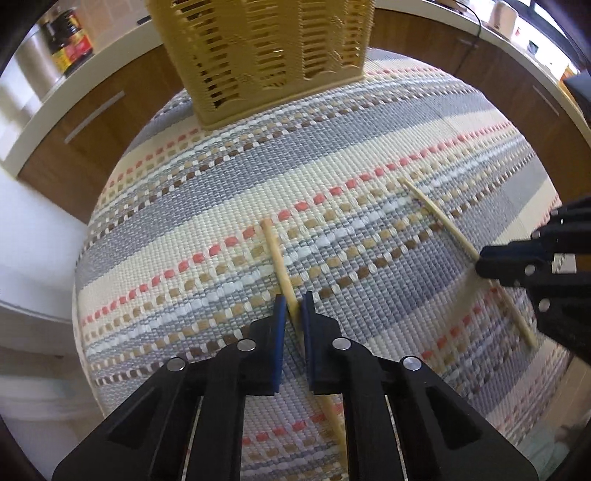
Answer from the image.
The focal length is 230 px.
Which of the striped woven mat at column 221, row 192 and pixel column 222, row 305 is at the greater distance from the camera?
the striped woven mat at column 221, row 192
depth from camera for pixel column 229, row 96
156 mm
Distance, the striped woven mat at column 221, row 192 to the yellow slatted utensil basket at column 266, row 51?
120 mm
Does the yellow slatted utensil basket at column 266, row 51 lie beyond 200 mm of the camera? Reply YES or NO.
NO
